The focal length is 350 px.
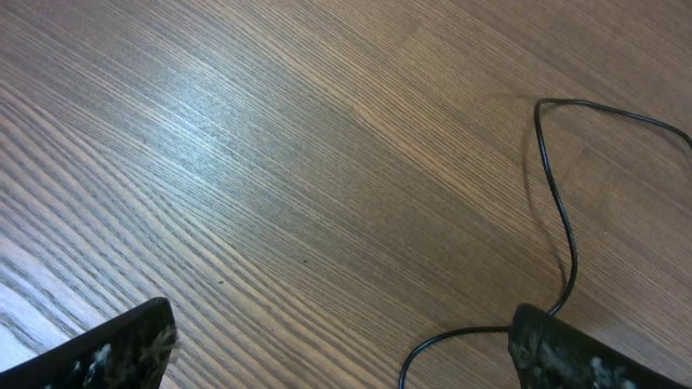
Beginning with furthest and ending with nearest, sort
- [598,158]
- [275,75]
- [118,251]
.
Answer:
[598,158] → [275,75] → [118,251]

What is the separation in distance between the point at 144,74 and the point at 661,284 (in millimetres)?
412

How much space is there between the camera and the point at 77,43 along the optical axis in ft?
0.77

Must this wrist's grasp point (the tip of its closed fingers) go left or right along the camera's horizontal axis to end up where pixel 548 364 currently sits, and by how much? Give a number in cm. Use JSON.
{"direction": "right", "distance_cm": 4.7}

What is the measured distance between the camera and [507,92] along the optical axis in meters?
0.28

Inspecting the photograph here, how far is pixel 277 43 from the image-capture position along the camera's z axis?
0.843 ft

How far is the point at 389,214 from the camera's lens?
246 millimetres

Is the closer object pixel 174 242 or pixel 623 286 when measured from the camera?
pixel 174 242

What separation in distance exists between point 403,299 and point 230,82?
0.19 metres

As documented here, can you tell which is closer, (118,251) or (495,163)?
(118,251)

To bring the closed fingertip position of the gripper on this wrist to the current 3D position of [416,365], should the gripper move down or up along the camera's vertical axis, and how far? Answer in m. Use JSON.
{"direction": "down", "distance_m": 0.079}

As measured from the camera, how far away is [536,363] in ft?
0.27

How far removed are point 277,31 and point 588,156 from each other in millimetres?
263

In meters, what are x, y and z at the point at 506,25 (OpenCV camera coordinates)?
(0.134, -0.143, 0.291)

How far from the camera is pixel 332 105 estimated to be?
10.02 inches

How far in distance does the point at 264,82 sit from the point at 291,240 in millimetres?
114

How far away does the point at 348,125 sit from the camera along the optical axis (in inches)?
9.97

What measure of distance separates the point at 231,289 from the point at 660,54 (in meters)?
0.41

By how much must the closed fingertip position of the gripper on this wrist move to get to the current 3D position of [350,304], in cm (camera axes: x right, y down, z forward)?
(0.4, 3.8, 13.6)

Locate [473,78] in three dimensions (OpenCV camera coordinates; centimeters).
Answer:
(10.0, -9.3, 27.7)

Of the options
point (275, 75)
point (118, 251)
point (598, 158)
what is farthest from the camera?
point (598, 158)

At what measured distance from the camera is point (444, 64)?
0.902ft

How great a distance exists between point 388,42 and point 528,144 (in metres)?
0.14

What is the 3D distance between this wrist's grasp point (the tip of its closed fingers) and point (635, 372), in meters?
0.06

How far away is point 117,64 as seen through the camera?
0.24 m

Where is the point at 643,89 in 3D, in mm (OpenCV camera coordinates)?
(258, -93, 301)

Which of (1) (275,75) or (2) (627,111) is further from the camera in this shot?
(2) (627,111)
